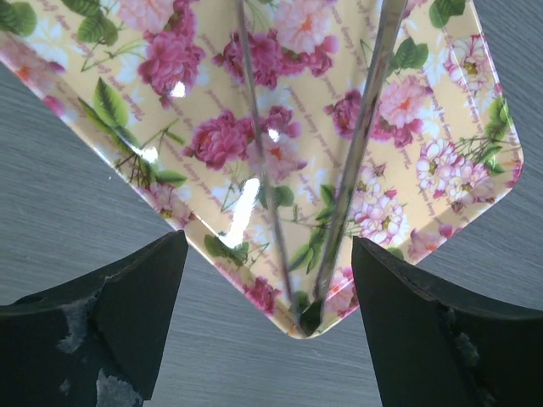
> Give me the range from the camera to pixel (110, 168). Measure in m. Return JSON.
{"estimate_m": 0.19}
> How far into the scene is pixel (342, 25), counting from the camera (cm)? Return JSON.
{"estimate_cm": 19}
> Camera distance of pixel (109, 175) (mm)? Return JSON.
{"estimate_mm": 191}
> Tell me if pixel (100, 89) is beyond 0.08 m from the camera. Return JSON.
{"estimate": true}
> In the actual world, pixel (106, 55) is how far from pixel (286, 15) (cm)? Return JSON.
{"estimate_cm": 10}
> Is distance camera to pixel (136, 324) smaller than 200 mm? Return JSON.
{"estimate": true}
